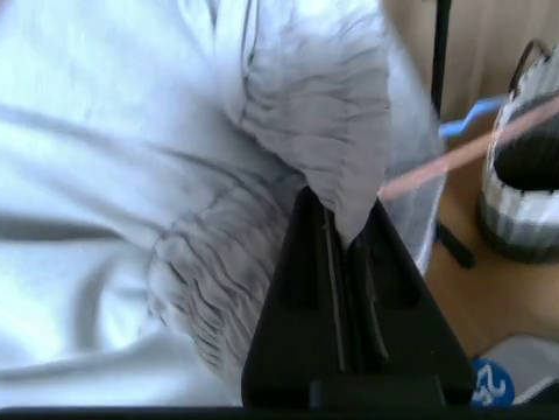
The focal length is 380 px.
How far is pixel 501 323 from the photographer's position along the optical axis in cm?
98.2

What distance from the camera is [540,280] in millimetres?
1006

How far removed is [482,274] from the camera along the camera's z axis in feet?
3.47

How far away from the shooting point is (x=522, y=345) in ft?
2.47

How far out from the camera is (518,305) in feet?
3.25

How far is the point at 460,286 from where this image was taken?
1059 mm
